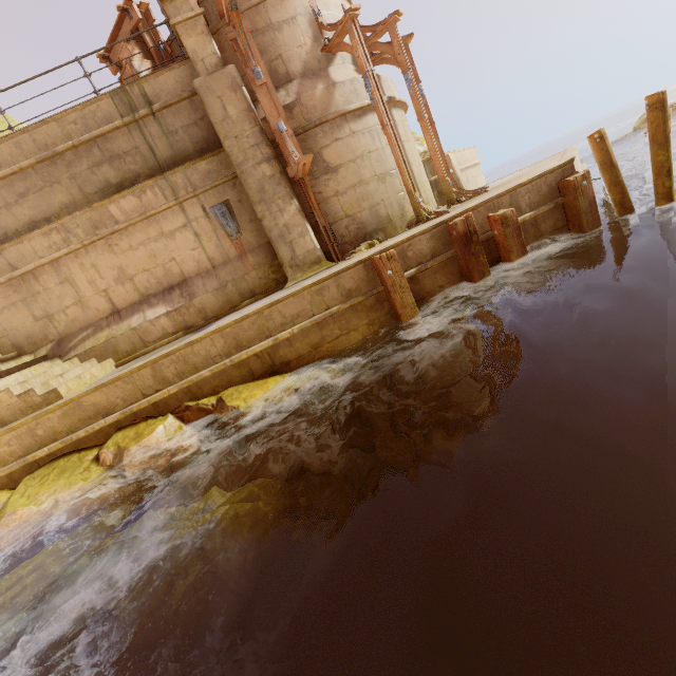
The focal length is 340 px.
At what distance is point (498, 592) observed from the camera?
106 inches

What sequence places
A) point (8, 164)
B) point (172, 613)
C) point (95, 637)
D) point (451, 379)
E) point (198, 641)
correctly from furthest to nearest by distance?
point (8, 164)
point (451, 379)
point (95, 637)
point (172, 613)
point (198, 641)

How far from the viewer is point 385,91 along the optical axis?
9.30 m

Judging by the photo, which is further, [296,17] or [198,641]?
[296,17]

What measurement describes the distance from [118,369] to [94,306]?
199 cm

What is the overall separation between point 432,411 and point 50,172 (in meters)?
10.4

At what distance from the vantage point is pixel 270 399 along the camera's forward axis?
644cm

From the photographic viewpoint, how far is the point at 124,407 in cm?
674

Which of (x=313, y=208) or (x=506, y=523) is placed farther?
(x=313, y=208)

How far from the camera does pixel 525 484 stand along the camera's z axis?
11.3ft

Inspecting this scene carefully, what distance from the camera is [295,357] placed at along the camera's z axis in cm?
709

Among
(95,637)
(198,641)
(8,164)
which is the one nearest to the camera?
(198,641)

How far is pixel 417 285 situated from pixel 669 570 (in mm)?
5587

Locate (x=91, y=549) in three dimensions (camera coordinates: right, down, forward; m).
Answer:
(-3.73, 3.20, 5.11)

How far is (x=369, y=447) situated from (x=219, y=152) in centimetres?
800

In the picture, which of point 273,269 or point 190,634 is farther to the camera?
point 273,269

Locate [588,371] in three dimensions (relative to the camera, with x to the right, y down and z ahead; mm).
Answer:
(3415, 453, 4602)

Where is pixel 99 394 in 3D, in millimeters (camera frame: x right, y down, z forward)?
(-4663, 1106, 6617)

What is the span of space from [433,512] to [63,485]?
6.57 metres

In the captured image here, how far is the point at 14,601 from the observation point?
421 cm

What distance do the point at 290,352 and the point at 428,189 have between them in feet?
23.3

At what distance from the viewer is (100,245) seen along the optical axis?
28.1ft

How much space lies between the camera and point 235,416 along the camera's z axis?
6.41 meters
